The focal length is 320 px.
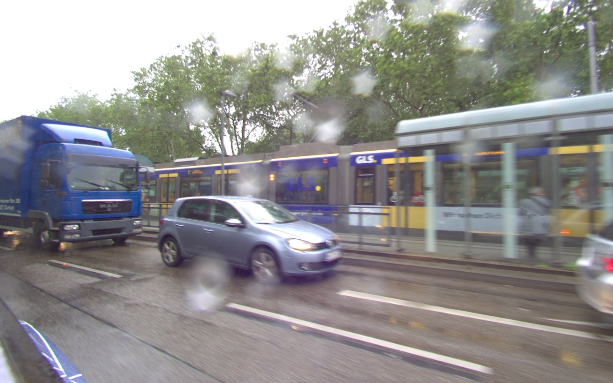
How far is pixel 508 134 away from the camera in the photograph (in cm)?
587

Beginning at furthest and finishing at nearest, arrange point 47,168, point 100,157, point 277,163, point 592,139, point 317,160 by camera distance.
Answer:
point 277,163 > point 317,160 > point 100,157 > point 47,168 > point 592,139

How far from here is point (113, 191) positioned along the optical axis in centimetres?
937

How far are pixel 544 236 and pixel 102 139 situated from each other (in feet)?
39.6

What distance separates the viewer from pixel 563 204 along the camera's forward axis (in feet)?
17.8

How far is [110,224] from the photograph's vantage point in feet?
30.2

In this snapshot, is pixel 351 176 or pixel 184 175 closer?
pixel 351 176

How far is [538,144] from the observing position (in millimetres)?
6884

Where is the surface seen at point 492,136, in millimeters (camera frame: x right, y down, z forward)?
(3610, -993, 6038)

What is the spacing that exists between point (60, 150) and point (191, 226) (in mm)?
5257

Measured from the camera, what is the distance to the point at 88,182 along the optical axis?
358 inches

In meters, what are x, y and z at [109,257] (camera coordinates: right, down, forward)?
(-5.51, 1.87, 9.13)

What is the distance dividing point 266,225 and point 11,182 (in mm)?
9386

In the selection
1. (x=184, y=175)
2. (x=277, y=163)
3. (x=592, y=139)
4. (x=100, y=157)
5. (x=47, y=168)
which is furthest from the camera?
(x=184, y=175)

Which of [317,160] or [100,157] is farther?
[317,160]

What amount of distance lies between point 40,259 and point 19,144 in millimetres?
3852

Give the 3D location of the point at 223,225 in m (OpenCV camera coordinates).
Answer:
(-1.44, 0.63, 5.85)

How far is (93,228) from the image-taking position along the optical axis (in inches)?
351

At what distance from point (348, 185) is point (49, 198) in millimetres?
8731

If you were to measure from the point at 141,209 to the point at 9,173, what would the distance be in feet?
13.7

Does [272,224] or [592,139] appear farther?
[592,139]

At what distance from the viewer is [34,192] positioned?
30.4 ft

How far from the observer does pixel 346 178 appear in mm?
10775
